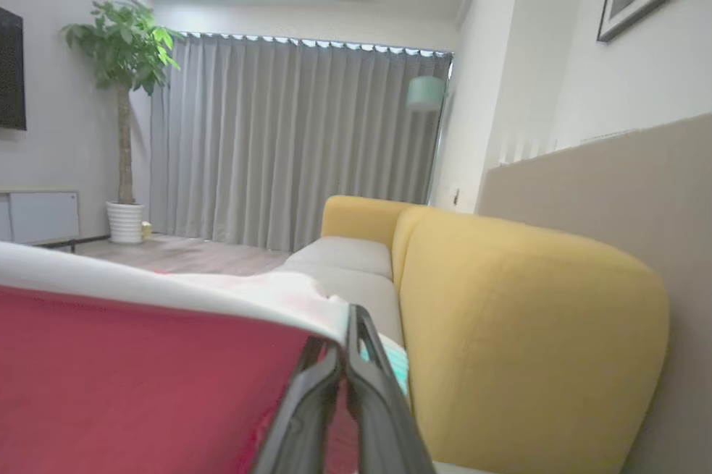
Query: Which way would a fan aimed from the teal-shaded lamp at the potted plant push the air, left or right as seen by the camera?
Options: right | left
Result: left
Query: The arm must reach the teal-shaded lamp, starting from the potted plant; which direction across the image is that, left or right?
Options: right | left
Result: right
